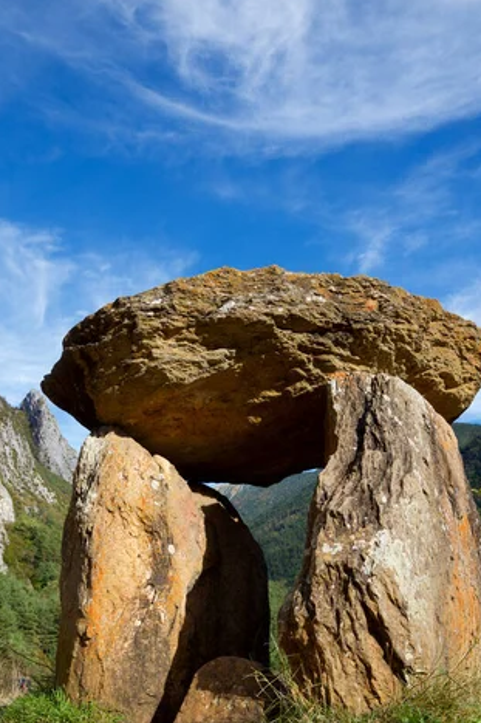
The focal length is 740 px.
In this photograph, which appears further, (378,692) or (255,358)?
(255,358)

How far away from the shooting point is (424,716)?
5.60 meters

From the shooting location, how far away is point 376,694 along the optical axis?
5.81 meters

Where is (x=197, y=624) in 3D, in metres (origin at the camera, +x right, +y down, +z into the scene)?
(-0.48, 2.91, 8.08)

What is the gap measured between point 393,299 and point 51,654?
9.13 metres

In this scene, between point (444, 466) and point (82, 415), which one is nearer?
point (444, 466)

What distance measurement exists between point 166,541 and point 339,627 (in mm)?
2638

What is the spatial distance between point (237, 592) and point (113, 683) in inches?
88.0

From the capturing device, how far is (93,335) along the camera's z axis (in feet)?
28.1

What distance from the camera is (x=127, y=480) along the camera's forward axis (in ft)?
26.4

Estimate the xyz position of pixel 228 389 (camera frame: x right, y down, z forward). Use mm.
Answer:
(-144, 326, 8584)

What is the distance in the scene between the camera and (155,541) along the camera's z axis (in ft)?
26.1

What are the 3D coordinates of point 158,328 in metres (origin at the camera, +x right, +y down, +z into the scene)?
(-0.89, -0.35, 8.00)

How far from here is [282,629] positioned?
6206 mm

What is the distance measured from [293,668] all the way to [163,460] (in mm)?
3332

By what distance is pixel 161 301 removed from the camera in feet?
26.4

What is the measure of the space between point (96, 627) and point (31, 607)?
3359 cm

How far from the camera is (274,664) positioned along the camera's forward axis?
8190 mm

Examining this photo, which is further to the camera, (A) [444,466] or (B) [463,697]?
(A) [444,466]

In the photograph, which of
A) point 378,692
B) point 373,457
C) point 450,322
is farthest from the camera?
point 450,322

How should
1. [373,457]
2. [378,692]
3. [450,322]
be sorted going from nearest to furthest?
[378,692]
[373,457]
[450,322]

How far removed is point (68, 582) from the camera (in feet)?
25.5

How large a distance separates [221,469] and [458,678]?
491cm
